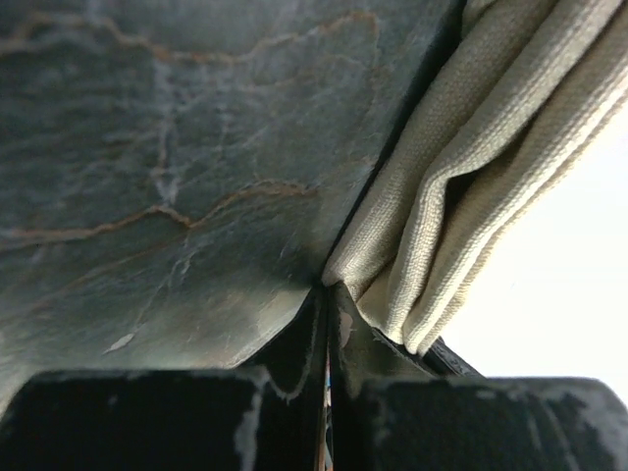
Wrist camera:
### What distance is the spot at pixel (389,285) from the camera at in millimetres?
~118 millimeters

### distance the spot at pixel (366,130) and the spot at pixel (580,367)
Measure in millimetres.
~805 millimeters

### How far is the spot at pixel (42,281) away from the spot at pixel (335,210) in millimetres?
~64 millimeters

### How far from the spot at pixel (389,285) is the spot at pixel (427,66) in millimetres?
~62 millimeters

